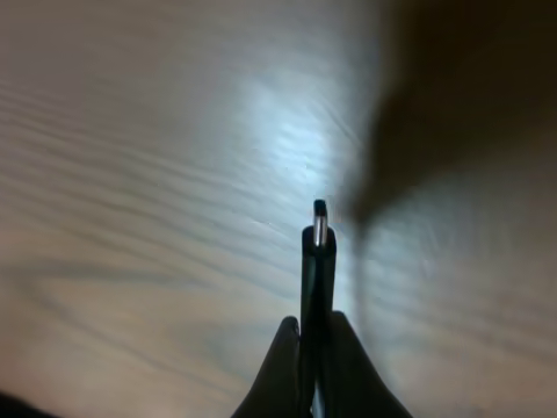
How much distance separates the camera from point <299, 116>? 0.091 m.
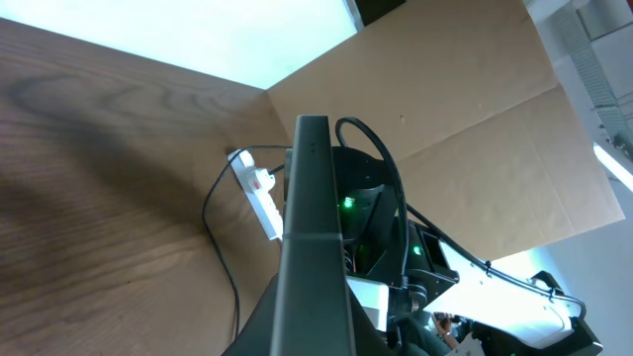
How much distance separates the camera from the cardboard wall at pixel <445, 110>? 0.925 m.
